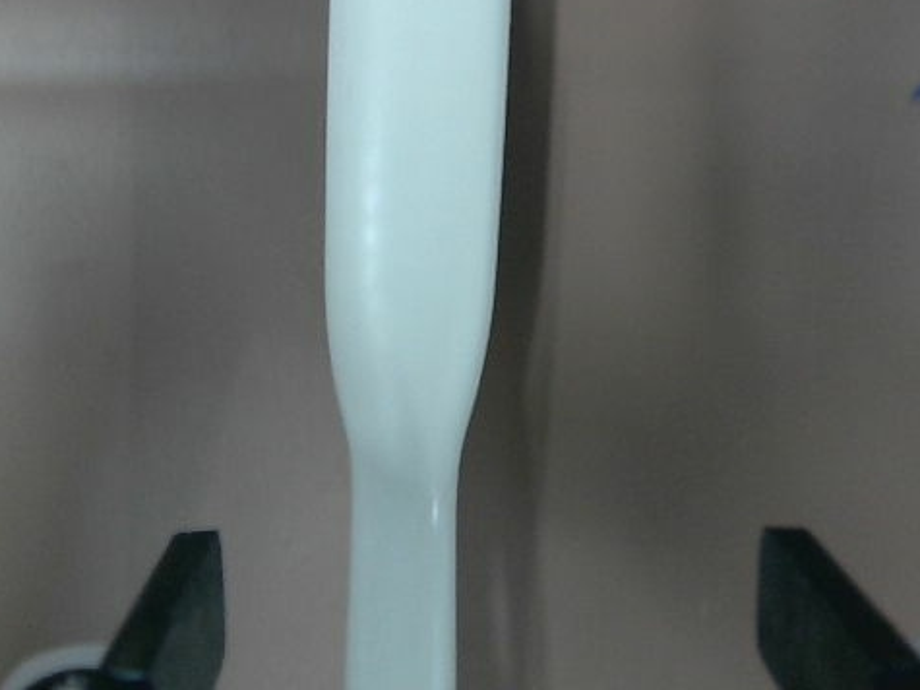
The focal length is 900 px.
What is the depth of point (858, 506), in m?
0.25
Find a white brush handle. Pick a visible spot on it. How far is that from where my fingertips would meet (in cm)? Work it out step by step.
Where the fingertips would meet: pixel (498, 550), depth ≈ 16.0 cm
White brush handle: pixel (413, 150), depth ≈ 18.1 cm
Ahead = object depth − fingertip depth = 18.1 − 16.0 = 2.1 cm
Right of the fingertips ≈ -1.6 cm
Down from the fingertips ≈ -7.3 cm
Straight-line distance = √(ahead² + right² + down²) = √(2.1² + (-1.6)² + (-7.3)²) = 7.8 cm
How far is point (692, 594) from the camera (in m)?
0.25
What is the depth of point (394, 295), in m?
0.18
